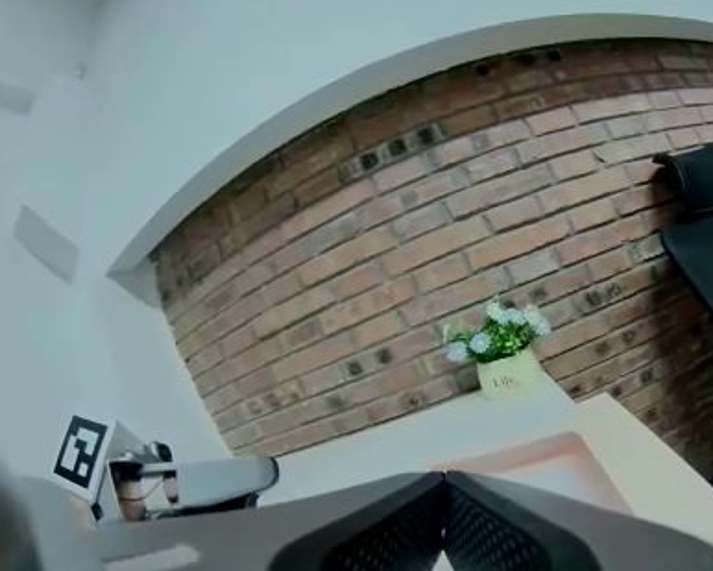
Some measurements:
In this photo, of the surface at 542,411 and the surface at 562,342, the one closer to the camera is the surface at 542,411.
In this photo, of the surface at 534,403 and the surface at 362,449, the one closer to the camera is the surface at 534,403.
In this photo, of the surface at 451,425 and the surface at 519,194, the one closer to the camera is the surface at 451,425.
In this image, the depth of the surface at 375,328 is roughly 61.3 cm.
